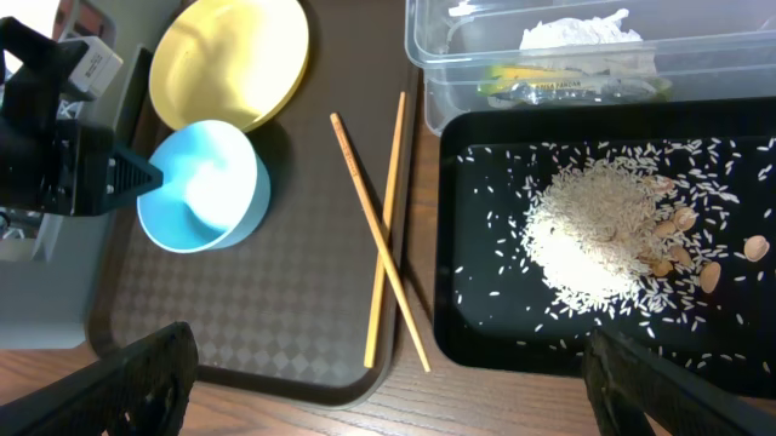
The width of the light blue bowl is 12.2 cm.
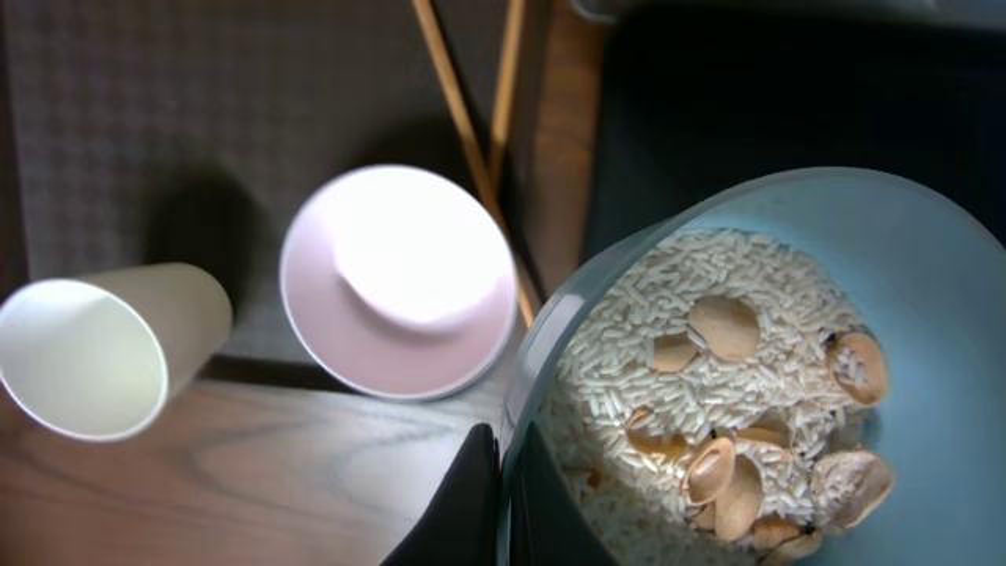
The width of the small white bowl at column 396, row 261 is 11.8 cm.
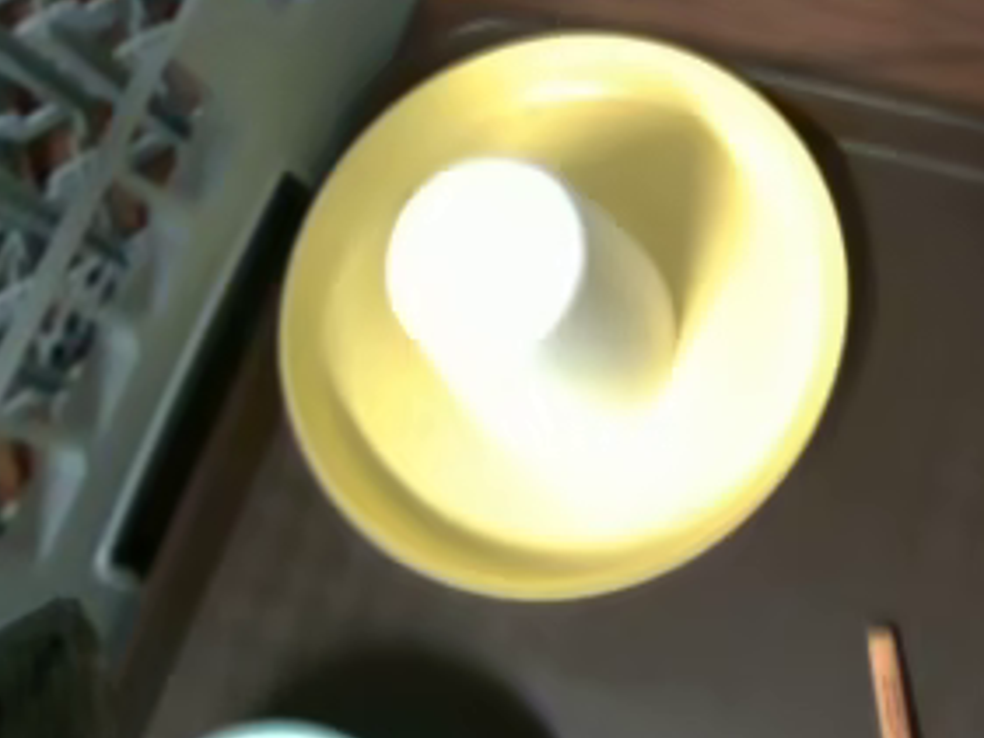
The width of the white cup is 6.3 cm.
